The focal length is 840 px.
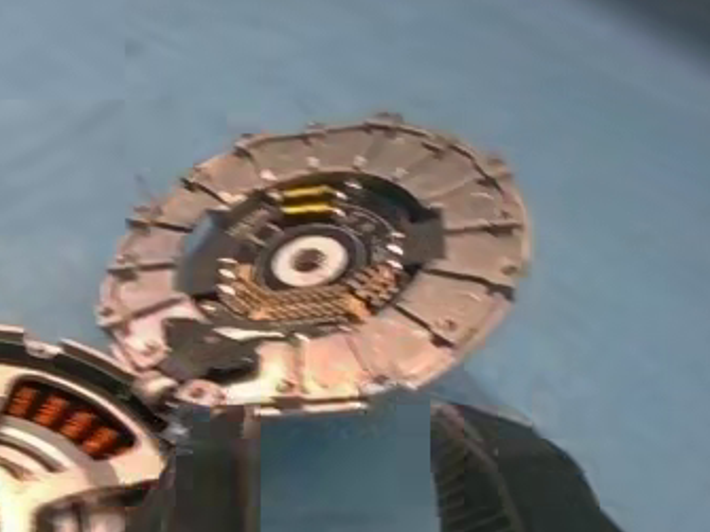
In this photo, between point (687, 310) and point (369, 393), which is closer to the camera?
point (369, 393)

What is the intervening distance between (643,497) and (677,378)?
50mm

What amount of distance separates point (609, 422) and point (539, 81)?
0.203 m

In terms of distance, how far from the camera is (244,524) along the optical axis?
0.072 meters

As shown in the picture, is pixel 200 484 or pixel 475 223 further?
pixel 475 223

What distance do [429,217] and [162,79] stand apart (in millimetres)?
173

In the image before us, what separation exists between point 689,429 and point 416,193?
0.111 meters

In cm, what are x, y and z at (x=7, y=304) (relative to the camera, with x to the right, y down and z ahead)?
(-9.3, 1.0, 21.5)

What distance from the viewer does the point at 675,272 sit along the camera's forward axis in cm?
29.8

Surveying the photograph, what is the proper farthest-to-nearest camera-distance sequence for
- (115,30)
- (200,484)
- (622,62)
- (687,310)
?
(622,62) > (115,30) > (687,310) > (200,484)

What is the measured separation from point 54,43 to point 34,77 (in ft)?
0.093

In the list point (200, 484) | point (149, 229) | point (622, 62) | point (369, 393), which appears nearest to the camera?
point (200, 484)

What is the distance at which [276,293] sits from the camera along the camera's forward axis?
0.182 meters

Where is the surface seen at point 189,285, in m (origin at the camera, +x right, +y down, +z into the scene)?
(-0.038, 0.004, 0.188)

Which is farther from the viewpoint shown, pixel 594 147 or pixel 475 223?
pixel 594 147

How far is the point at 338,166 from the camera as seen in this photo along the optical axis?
206mm

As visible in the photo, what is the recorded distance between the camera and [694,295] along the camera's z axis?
291 millimetres

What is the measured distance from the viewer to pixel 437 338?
16.1cm

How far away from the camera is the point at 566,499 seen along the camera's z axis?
3.05 inches

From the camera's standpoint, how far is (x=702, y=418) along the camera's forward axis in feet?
0.803

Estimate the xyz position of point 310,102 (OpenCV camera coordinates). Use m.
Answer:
(-0.018, -0.063, 0.332)

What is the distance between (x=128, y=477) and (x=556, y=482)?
95 mm

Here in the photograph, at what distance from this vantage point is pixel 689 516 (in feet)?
0.708
